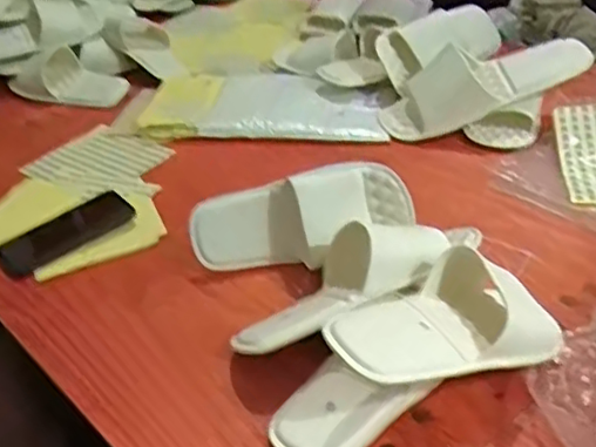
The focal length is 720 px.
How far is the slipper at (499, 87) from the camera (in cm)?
94.9
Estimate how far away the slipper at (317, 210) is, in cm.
75.5
